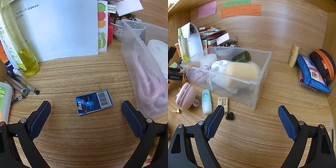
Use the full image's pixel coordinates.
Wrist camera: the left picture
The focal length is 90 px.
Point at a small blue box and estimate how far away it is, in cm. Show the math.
Position in the image: (94, 102)
Edge pixels: (76, 106), (111, 97)
Size in the image = sqrt((111 - 76)**2 + (106 - 97)**2) = 36 px
Real size ~ 4.8 cm
Distance from the camera = focal length * real size / size in the image = 90 * 4.8 / 36 = 12.0 cm
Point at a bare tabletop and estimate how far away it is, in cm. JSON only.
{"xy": [86, 75], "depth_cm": 15.2}
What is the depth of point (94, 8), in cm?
10.9
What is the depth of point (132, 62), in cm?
12.3
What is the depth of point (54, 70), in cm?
16.5
